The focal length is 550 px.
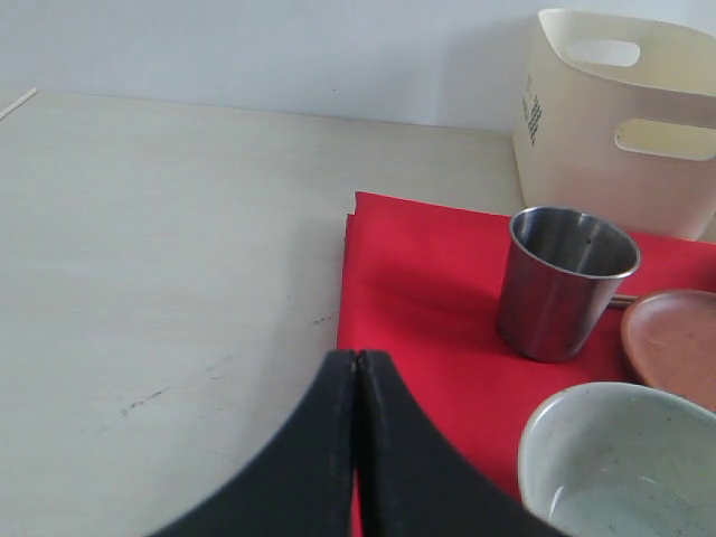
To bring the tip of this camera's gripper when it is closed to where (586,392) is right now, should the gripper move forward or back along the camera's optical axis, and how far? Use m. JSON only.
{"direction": "forward", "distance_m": 0.150}

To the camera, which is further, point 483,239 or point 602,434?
point 483,239

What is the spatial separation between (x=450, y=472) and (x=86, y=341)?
340 mm

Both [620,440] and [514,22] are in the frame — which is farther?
[514,22]

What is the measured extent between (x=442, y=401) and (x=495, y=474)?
5.1cm

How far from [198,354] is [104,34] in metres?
0.449

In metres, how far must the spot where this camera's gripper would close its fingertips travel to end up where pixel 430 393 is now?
0.226

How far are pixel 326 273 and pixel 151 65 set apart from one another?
1.249ft

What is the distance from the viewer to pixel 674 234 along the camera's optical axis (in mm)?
477

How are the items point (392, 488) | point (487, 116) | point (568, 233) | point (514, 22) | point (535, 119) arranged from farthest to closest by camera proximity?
point (487, 116)
point (514, 22)
point (535, 119)
point (568, 233)
point (392, 488)

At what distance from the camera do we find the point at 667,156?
434mm

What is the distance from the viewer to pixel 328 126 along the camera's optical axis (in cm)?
65.4

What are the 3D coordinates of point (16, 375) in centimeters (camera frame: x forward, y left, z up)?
(33.1, 20.2, -7.8)

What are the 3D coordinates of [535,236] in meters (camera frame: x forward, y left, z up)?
(0.369, -0.120, 0.005)

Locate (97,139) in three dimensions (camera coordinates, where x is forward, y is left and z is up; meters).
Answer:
(0.579, 0.269, 0.109)

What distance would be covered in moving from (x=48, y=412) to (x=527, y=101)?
0.488 m

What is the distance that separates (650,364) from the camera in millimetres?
361

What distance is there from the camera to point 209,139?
1.974 feet

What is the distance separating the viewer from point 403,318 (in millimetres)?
387

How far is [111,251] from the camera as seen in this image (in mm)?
433

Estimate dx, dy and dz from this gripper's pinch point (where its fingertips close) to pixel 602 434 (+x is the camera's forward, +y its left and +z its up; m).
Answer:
(0.157, -0.121, -0.063)

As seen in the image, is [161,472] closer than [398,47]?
Yes

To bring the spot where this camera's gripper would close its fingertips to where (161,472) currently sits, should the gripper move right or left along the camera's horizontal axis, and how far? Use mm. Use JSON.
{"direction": "left", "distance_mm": 103}

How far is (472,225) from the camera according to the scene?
43.9 cm

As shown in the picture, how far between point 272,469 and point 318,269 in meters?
0.364

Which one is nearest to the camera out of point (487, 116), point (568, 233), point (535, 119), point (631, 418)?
point (631, 418)

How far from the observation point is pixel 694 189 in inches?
17.68
